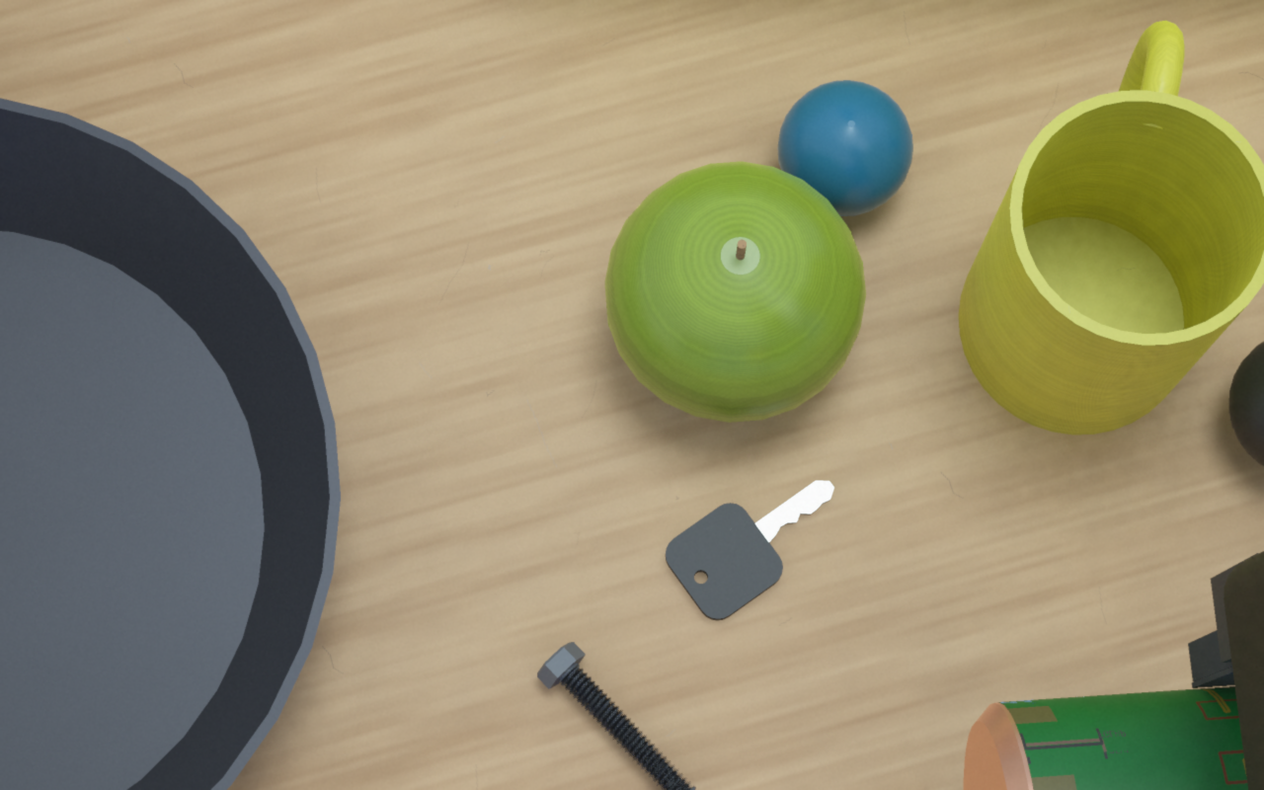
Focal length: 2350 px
Q1. What's the depth of the key located at (736, 552) in this frame? Answer in m.
A1. 0.677 m

Q2. Could you estimate how far the bolt located at (608, 714) is from the camera? Answer in m.
A2. 0.659 m

Q3. What's the length of the vector from the ball located at (847, 145) to the key located at (736, 552)? Answer in m.
A3. 0.121 m

Q4. please estimate depth for the point at (273, 283)
Answer in m.
A4. 0.654 m

Q5. Compute the depth of the point at (1105, 286) in camera coordinates. Answer in m.
A5. 0.696 m

Q6. Depth estimate for the mug located at (1117, 251), please. Answer in m.
A6. 0.699 m

Q7. Tell me the distance between the camera and the point at (190, 756). Answer in m.
A7. 0.648 m

